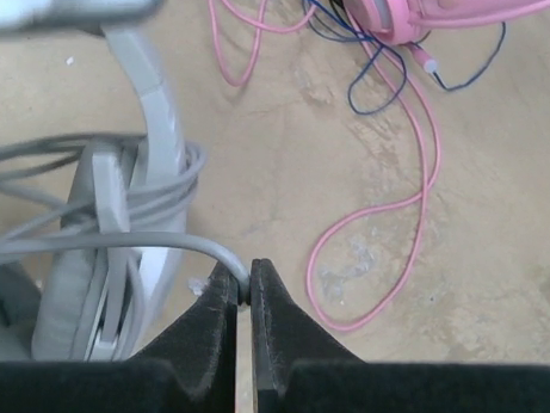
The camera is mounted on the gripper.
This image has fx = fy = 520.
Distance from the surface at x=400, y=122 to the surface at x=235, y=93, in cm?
About 15.2 cm
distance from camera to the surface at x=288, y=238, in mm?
About 426 mm
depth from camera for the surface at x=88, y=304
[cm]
About 19.8 cm
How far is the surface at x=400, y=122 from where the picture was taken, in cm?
About 46.8 cm
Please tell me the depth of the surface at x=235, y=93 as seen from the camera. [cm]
About 42.0 cm
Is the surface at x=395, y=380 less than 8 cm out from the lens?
Yes
